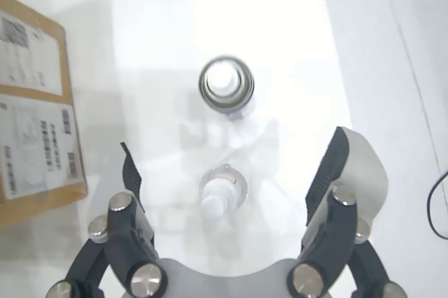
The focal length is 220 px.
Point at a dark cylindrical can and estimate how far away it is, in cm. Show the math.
Location: (226, 88)
Edge pixels: (206, 64), (246, 104)
Size in pixels = √((246 - 206)² + (104 - 64)²) = 57 px
Actual size ≈ 4.4 cm
Distance = focal length · actual size / size in pixels = 220 · 4.4 / 57 = 17.0 cm
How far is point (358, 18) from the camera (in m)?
0.77
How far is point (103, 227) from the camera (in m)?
0.07
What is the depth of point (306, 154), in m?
0.25
